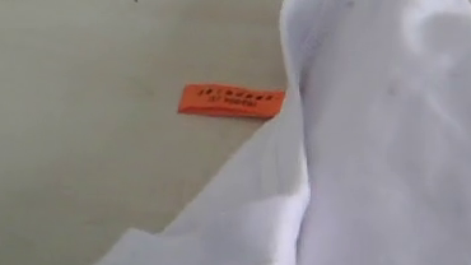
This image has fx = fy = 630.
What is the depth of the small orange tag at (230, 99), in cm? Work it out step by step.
True size ≈ 4.6 cm
Edge pixels: (183, 98), (282, 102)
Apparent size = √((282 − 183)² + (102 − 98)²) = 99 px
Depth = focal length × true size / apparent size = 630 × 4.6 / 99 = 29.3 cm
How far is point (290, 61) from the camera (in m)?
0.283
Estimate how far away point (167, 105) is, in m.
0.286
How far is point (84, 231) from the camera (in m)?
0.260
